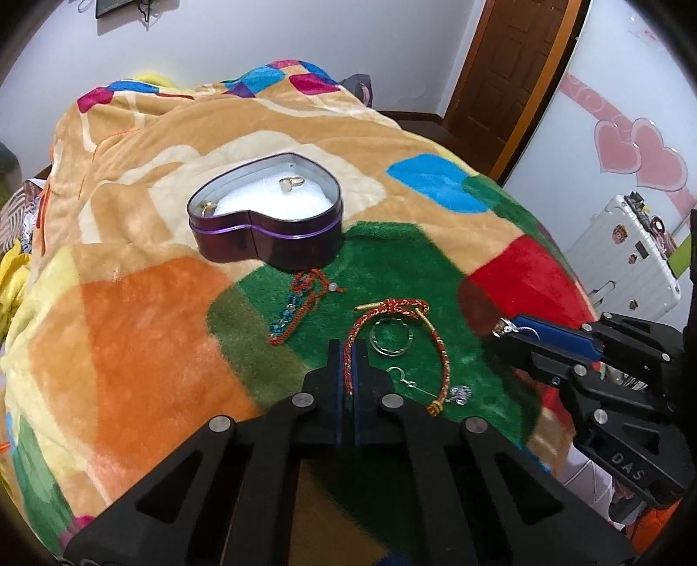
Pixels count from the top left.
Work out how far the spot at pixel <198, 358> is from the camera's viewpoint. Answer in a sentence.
In this image, the depth of the spot at pixel <198, 358> is roughly 0.101m.
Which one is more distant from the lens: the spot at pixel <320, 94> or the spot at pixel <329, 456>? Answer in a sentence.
Depth comparison of the spot at pixel <320, 94> and the spot at pixel <329, 456>: the farther is the spot at pixel <320, 94>.
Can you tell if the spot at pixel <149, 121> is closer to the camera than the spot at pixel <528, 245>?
Nope.
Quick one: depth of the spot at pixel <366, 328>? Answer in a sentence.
The picture puts the spot at pixel <366, 328> at a depth of 0.139m.
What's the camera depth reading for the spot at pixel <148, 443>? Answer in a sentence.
The spot at pixel <148, 443> lies at roughly 0.067m from the camera.
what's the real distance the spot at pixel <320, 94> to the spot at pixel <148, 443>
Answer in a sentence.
A straight line from the spot at pixel <320, 94> to the spot at pixel <148, 443> would be 0.711m long.
